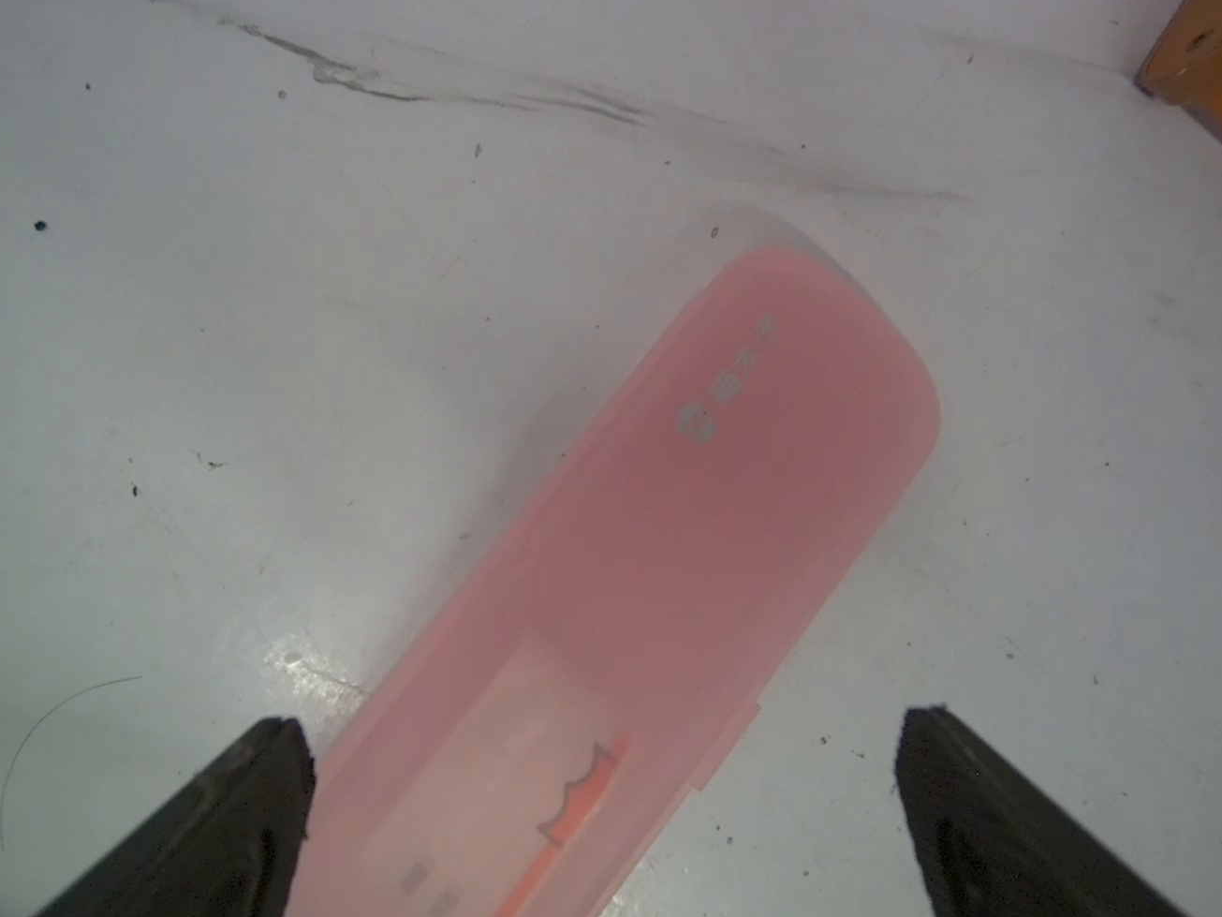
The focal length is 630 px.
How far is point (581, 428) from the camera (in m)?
0.17
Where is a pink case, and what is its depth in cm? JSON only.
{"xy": [507, 775], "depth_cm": 16.5}
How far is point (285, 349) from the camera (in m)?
0.17
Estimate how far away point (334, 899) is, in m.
0.16
